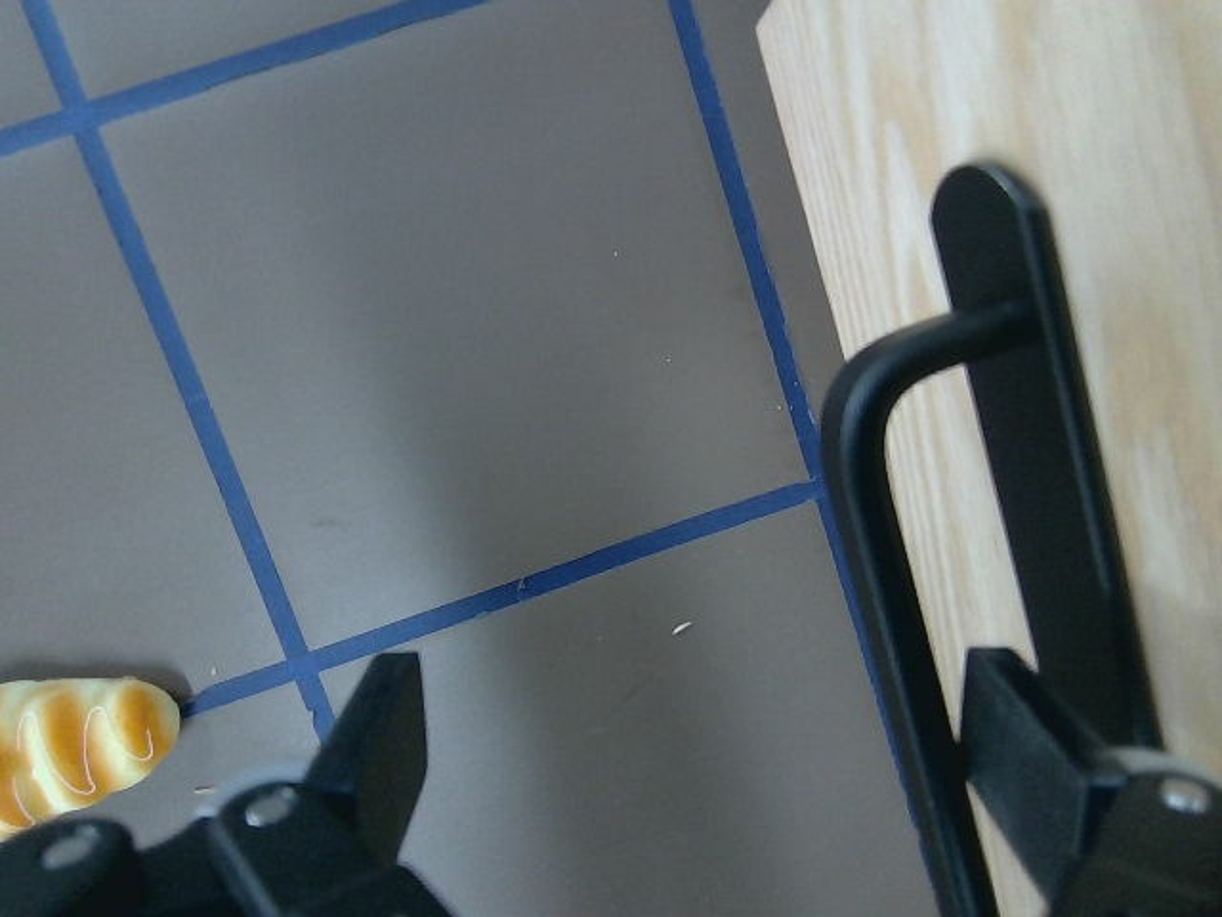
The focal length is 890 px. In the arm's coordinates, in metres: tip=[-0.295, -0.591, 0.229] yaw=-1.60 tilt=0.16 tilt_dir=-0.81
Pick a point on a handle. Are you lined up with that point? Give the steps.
Handle: pixel (879, 497)
Where the gripper would land: (607, 494)
Error right in the image ≈ 0.027 m
Error up in the image ≈ 0.034 m
Image right, in the arm's axes = (cos(yaw), sin(yaw)) = (cos(-1.60), sin(-1.60)) = (-0.029, -1.000)
Image up, in the arm's axes = (-sin(yaw), cos(yaw)) = (1.000, -0.029)
Move = error right × image right + error up × image up = 0.027 × (-0.029, -1.000) + 0.034 × (1.000, -0.029) = (0.033, -0.028) m
New position = tip + move = (-0.295, -0.591) + (0.033, -0.028) = (-0.262, -0.619) m
Distance to move = √(0.033² + (-0.028)²) = 0.043 m
Lined up (within 0.02 m)? 0.043 ≥ 0.02, so no
